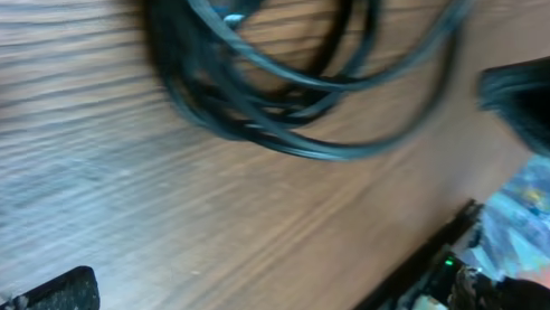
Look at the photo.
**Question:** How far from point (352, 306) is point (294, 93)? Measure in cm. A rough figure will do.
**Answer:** approximately 30 cm

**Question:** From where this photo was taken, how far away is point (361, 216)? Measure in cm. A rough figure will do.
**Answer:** approximately 31 cm

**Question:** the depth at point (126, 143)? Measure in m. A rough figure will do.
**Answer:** approximately 0.14 m

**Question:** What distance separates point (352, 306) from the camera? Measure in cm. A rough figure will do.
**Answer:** approximately 40 cm

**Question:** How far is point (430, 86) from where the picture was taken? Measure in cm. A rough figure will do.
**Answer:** approximately 29 cm

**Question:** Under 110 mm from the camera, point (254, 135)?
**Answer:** no

